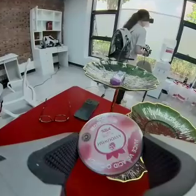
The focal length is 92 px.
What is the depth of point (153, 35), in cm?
214.2
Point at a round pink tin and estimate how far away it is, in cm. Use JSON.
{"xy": [109, 143], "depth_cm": 8.1}
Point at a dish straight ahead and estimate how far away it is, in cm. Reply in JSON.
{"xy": [93, 71], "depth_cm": 20.3}
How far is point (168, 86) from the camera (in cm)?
202.3
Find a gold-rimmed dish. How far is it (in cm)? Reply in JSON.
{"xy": [130, 174], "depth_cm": 20.5}
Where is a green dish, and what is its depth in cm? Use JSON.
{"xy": [163, 120], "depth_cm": 21.6}
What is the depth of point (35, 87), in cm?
189.8
